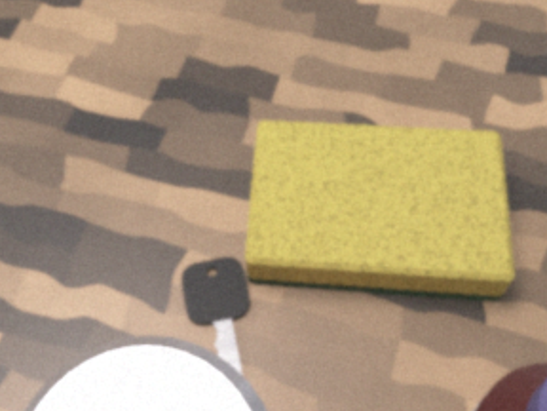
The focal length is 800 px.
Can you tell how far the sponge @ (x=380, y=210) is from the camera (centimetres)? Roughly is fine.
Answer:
~32 cm.
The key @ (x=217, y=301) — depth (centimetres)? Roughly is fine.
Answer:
~33 cm.
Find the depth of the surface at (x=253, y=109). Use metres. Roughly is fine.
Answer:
~0.38 m.
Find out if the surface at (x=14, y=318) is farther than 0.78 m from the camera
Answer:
No.
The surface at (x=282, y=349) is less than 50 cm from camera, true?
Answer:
Yes.
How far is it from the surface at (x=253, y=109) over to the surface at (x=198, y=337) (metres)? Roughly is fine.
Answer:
~0.11 m.
